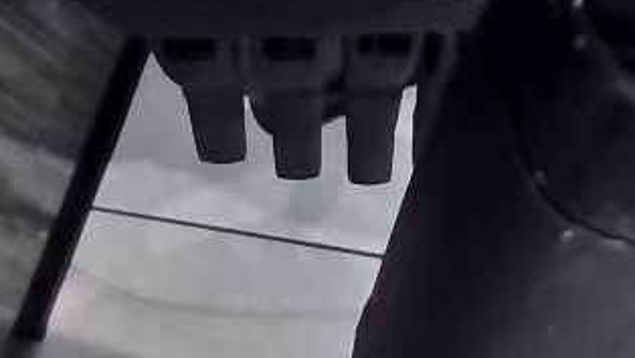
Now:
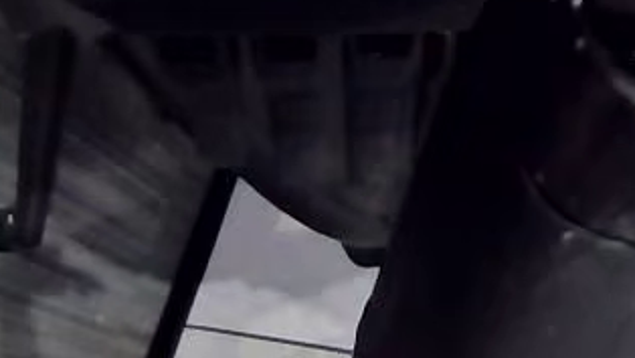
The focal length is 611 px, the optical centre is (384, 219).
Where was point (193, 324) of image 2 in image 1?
[100, 206]
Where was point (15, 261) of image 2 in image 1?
out of view
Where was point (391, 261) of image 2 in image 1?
on the gripper
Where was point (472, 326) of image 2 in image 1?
on the gripper
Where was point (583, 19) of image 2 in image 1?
on the gripper
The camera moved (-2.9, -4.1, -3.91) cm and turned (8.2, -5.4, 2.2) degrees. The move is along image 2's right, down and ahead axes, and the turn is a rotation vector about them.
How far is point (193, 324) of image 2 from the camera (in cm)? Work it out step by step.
Same point in image 1: (100, 206)
Lens distortion: small
Corrected for the turn = (100, 206) rotated by (-8.2, 5.4, -2.2) degrees = (167, 302)
Disparity in x = 167 − 193 = -26 px
Pixels from centre = 167 − 384 = -217 px
Depth = (focal length × move right − pixels from centre × move ahead) ÷ disparity = (611 × (-2.9) − (-217) × (-3.91)) ÷ (-26) = (-1771.9 − 848.47) ÷ (-26) = -2620.37 ÷ (-26) = 100.8 cm
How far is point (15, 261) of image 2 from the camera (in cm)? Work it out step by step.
Same point in image 1: out of view, so can't triangulate
Depth ≈ 77.1 cm
